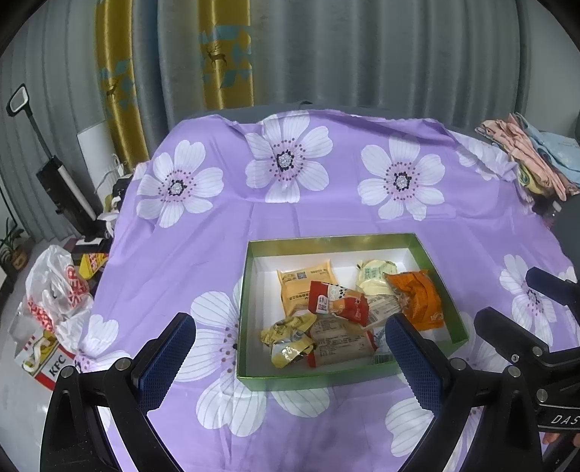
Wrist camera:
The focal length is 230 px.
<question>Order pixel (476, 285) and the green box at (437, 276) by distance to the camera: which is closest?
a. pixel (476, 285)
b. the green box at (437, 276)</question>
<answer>b</answer>
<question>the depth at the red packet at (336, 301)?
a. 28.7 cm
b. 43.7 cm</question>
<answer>a</answer>
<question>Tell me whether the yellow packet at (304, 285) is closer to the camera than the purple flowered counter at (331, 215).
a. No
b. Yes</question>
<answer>b</answer>
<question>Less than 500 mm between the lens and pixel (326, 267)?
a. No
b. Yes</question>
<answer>b</answer>
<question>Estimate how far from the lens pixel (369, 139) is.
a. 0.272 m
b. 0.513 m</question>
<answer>b</answer>
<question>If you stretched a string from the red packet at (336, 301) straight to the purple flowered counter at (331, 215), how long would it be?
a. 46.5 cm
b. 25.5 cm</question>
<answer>b</answer>
